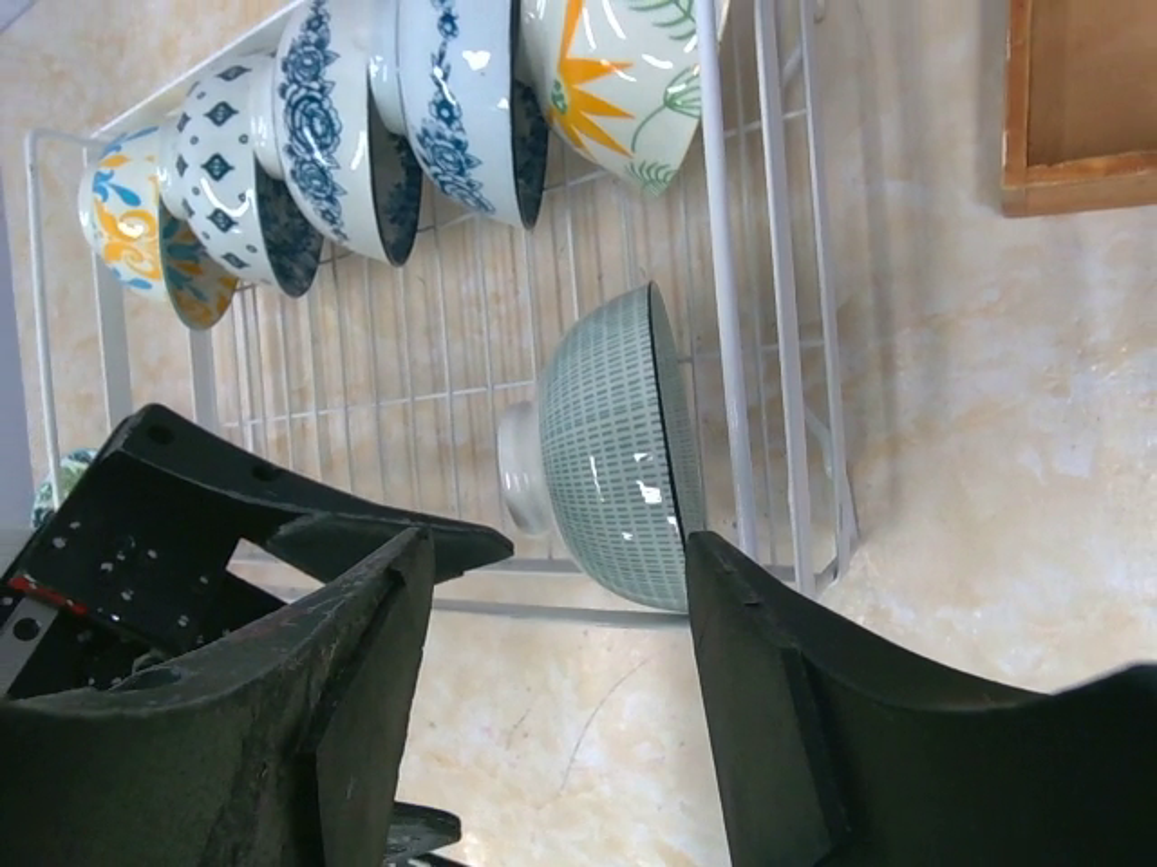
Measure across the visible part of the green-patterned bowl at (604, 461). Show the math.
Actual size ≈ 8.8 cm
Opposite edges: (576, 326), (621, 595)
Apparent size = √((621 − 576)² + (595 − 326)²) = 273 px
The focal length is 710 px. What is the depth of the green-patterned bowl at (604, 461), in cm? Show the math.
Depth = focal length × actual size / apparent size = 710 × 8.8 / 273 = 22.9 cm
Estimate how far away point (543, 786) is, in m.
0.398
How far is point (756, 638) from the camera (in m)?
0.095
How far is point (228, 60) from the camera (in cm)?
31.9
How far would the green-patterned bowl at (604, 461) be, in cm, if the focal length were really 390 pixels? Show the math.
Depth = focal length × actual size / apparent size = 390 × 8.8 / 273 = 12.6 cm
